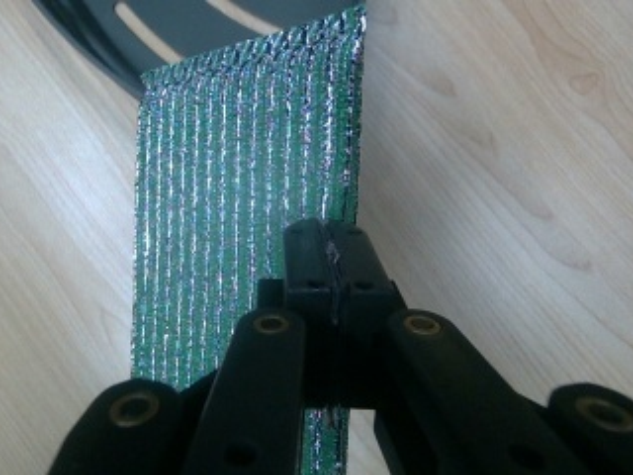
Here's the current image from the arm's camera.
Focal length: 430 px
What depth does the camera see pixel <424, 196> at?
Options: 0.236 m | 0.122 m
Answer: 0.236 m
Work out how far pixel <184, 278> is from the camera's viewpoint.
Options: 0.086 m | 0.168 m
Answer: 0.168 m
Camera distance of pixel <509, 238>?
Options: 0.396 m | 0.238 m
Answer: 0.238 m
